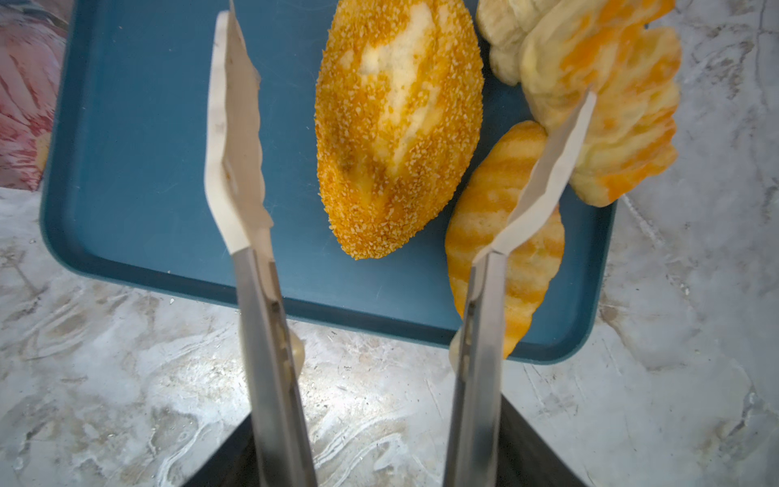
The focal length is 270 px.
the tray near (x=128, y=227) left or right of hand: left
forward distance from the gripper tips along the gripper's pointing direction to the tray near (x=128, y=227): 11.4cm
the pale bumpy bun near (x=401, y=82) depth value: 13.3cm
the pale bumpy bun near (x=401, y=82) horizontal side vs hand: right
the pale bumpy bun near (x=401, y=82) vertical alignment error from the gripper's centerline, hand camera: up: 9.2cm
